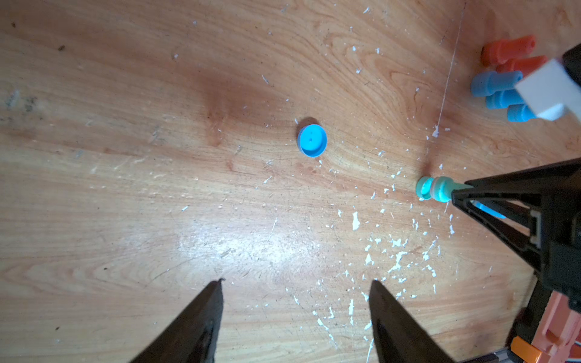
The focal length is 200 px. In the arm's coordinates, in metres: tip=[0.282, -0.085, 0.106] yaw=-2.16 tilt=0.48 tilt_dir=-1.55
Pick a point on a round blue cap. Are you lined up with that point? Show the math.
Round blue cap: at (312, 140)
Where the gripper would land: (252, 217)
Error right in the image ≈ 0.055 m
Error up in the image ≈ 0.062 m
Image right, in the arm's axes = (cos(yaw), sin(yaw)) = (cos(-2.16), sin(-2.16)) = (-0.556, -0.831)
Image up, in the arm's axes = (-sin(yaw), cos(yaw)) = (0.831, -0.556)
Move = error right × image right + error up × image up = 0.055 × (-0.556, -0.831) + 0.062 × (0.831, -0.556) = (0.021, -0.080) m
Goal = tip + move = (0.282, -0.085) + (0.021, -0.080) = (0.303, -0.165) m
Distance to move = √(0.021² + (-0.080)²) = 0.083 m
Lined up (within 0.02 m)? 0.083 ≥ 0.02, so no
